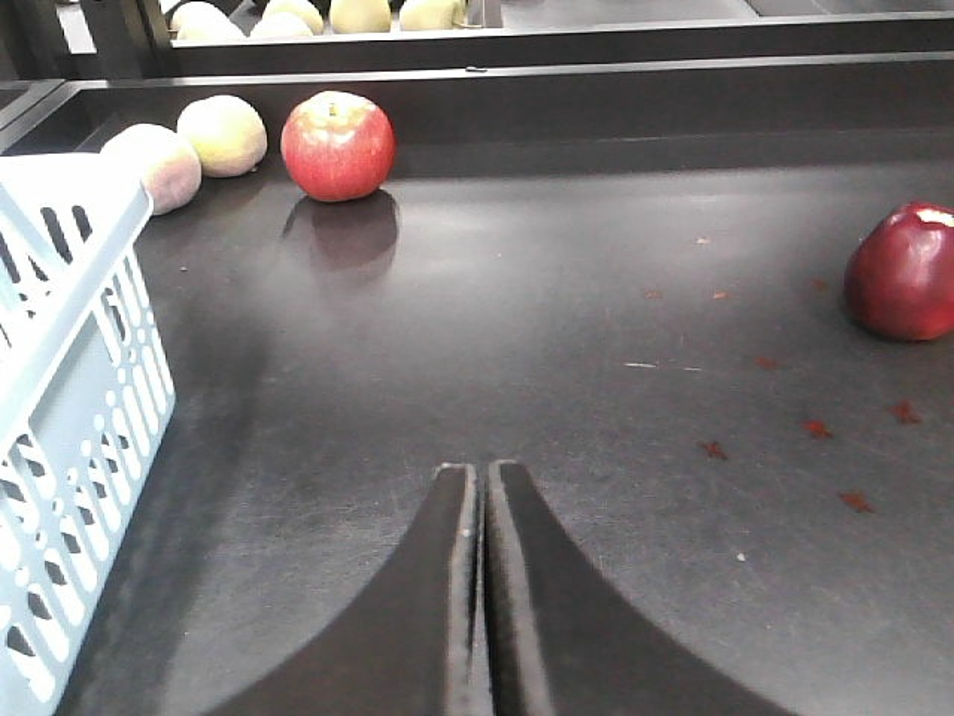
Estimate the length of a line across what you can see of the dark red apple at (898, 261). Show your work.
Real size ≈ 8.3 cm
Edge pixels: (898, 209), (898, 337)
Apparent size = 337 - 209 = 128 px
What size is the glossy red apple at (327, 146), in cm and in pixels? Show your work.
Real size ≈ 10.2 cm
Edge pixels: (280, 146), (395, 146)
Apparent size = 395 - 280 = 115 px
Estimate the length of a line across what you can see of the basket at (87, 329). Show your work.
Real size ≈ 24.4 cm
Edge pixels: (87, 154), (87, 627)
Apparent size = 627 - 154 = 473 px
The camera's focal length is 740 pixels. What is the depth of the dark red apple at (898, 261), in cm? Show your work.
Distance from the camera = focal length · real size / apparent size = 740 · 8.3 / 128 = 48.0 cm
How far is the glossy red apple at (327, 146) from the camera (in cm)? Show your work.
Distance from the camera = focal length · real size / apparent size = 740 · 10.2 / 115 = 65.6 cm
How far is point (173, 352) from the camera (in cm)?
52.2
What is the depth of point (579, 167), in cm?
74.1
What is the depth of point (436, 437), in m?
0.44
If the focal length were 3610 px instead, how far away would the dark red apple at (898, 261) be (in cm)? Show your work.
Distance from the camera = focal length · real size / apparent size = 3610 · 8.3 / 128 = 234.1 cm
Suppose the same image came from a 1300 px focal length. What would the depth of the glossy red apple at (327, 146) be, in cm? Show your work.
Distance from the camera = focal length · real size / apparent size = 1300 · 10.2 / 115 = 115.3 cm
